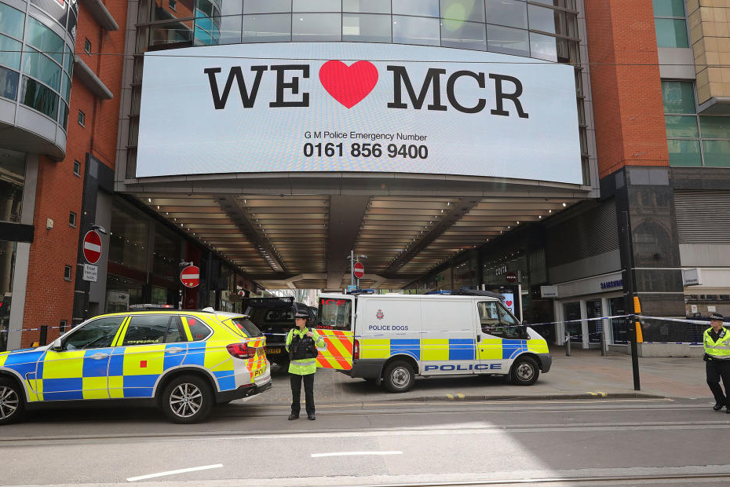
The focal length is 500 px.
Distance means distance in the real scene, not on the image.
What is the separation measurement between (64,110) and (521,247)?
2428 centimetres

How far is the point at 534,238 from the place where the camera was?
2883 centimetres

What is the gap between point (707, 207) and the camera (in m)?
21.0

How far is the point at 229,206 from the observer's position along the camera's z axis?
76.0 feet

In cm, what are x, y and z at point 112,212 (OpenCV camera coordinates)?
(-1089, -134, 2151)

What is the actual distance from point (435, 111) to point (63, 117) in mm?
13332

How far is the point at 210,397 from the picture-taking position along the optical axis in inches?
294

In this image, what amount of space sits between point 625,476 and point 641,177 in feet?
61.2

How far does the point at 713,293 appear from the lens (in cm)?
2048

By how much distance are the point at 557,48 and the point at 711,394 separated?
18070 mm

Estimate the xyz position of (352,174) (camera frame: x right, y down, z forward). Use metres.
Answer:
(-0.49, -2.73, 19.90)

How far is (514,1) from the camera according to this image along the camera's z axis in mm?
22912

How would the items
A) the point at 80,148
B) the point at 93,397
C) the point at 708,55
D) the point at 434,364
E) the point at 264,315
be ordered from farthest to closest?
the point at 708,55 → the point at 80,148 → the point at 264,315 → the point at 434,364 → the point at 93,397

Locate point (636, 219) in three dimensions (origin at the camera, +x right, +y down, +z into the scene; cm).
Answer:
(1094, -96, 2021)

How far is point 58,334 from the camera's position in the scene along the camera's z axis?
15.9 m

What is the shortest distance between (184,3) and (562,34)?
687 inches

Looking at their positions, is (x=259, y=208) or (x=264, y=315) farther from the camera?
(x=259, y=208)

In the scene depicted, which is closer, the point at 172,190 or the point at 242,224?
the point at 172,190

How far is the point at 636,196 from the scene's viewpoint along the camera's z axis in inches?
803

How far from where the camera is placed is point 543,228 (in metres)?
28.5

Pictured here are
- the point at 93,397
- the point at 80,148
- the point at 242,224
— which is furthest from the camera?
the point at 242,224

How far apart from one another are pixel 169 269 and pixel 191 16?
14100mm
